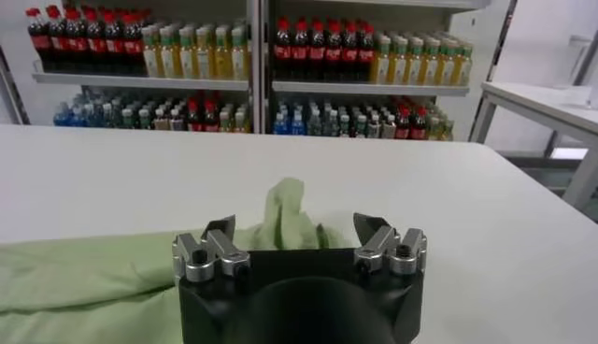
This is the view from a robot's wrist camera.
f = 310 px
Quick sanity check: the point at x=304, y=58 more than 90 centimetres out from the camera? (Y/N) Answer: Y.
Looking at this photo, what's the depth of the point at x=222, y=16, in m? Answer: 1.487 metres.
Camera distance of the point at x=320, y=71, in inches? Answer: 53.0 inches.
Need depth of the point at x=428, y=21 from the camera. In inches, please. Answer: 61.5 inches.
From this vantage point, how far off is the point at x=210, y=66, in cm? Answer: 130.4 centimetres.
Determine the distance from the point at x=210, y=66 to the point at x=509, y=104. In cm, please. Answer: 116.5 centimetres.
